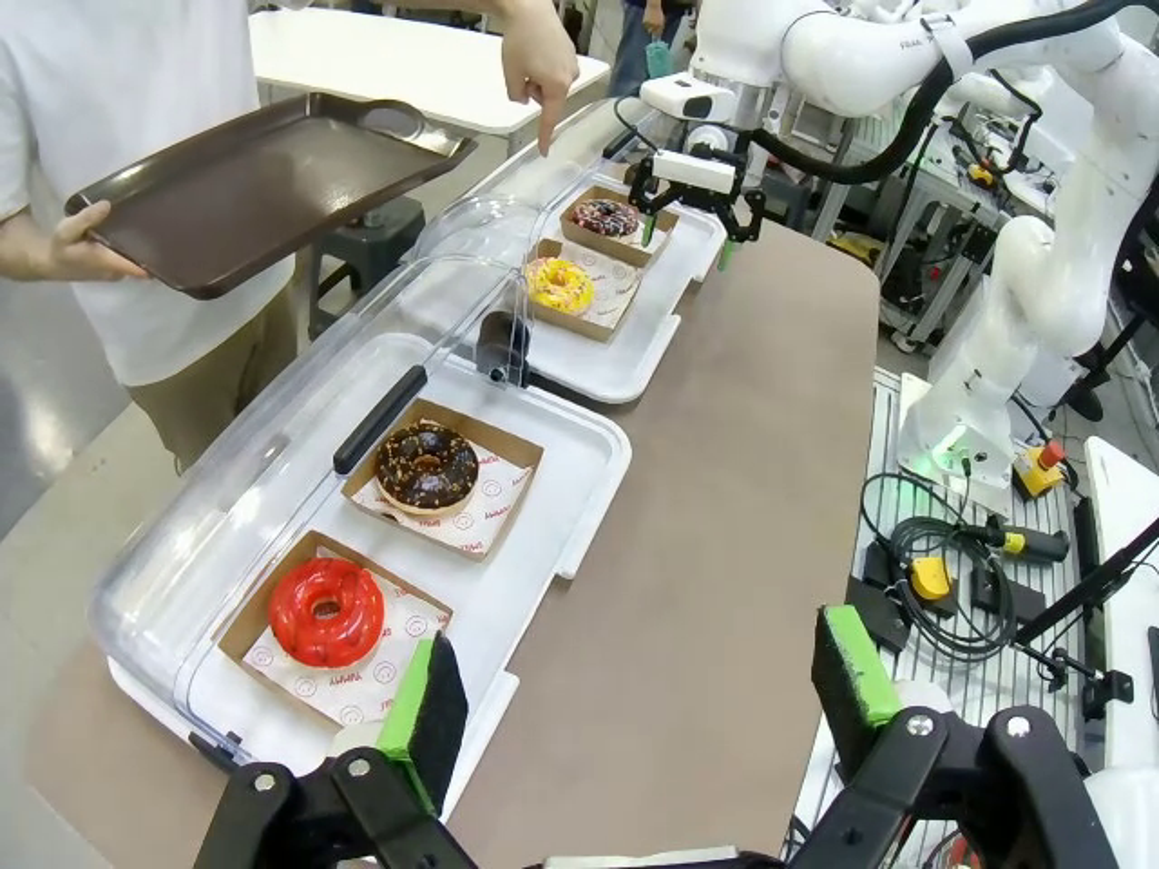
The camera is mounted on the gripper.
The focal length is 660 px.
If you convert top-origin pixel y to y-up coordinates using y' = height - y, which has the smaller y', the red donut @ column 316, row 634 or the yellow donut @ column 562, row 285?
the red donut
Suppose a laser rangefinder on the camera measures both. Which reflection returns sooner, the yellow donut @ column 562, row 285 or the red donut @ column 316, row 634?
the red donut
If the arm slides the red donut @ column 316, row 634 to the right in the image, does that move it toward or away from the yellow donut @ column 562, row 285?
toward
